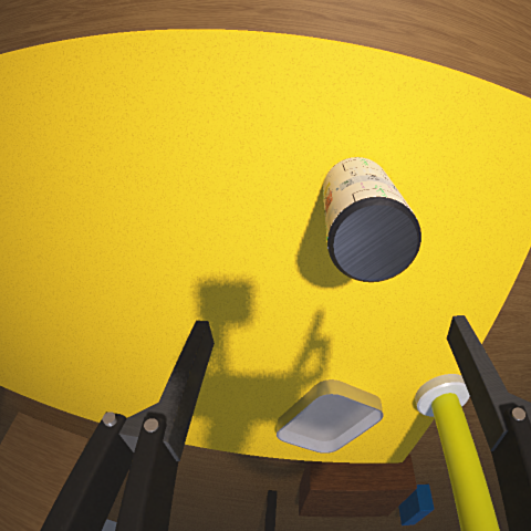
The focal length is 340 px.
* **the can lateral position vs fingertips:** 0.028 m right.
* **the can forward separation from the fingertips along the approach axis:** 0.103 m.
* **measured fingertip distance to pixel x=417, y=120:** 0.250 m.
* **Tool tip up/down in camera frame to pixel x=176, y=120:** Up.
* **left-right and up-down from the gripper axis to pixel x=61, y=89:** 0.278 m left, then 0.117 m up.
* **gripper advance to level with pixel x=61, y=89:** 0.225 m.
* **pixel x=176, y=120 forward offset from fingertips along the approach axis:** 0.225 m.
